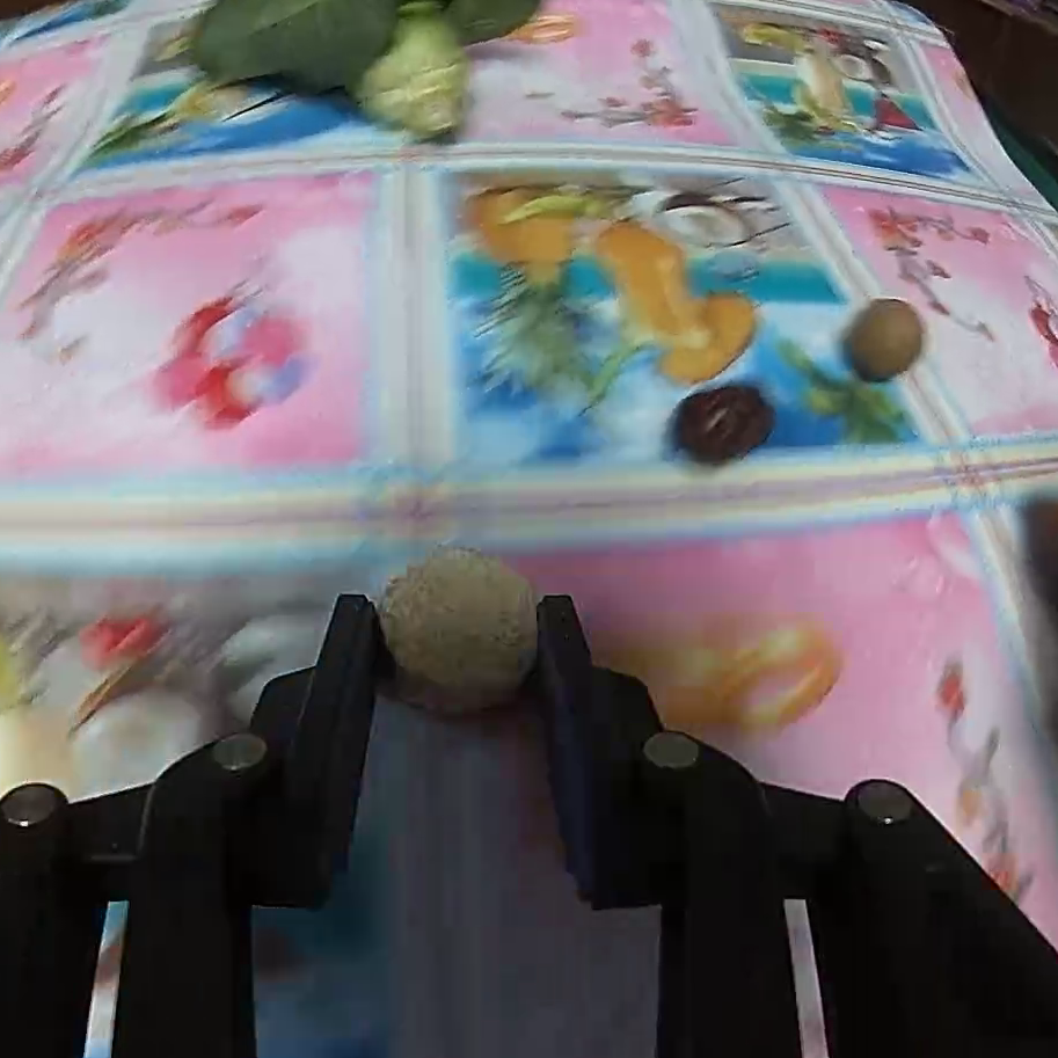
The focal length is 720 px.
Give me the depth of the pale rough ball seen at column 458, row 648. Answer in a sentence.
From the viewpoint of this photo, the pale rough ball seen at column 458, row 648 is 11cm away.

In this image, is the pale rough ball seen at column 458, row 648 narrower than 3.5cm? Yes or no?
yes

